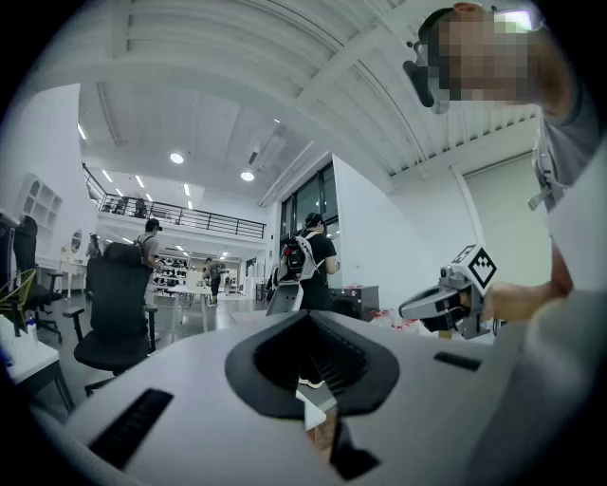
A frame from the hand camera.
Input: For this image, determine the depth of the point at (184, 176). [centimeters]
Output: About 472.8 centimeters.
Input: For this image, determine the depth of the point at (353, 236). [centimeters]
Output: About 279.6 centimeters.
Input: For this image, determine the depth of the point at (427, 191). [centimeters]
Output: About 170.8 centimeters.
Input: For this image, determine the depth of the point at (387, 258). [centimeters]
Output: About 218.7 centimeters.
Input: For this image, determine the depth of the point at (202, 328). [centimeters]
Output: About 196.6 centimeters.
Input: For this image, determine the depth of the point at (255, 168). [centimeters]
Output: About 533.4 centimeters.
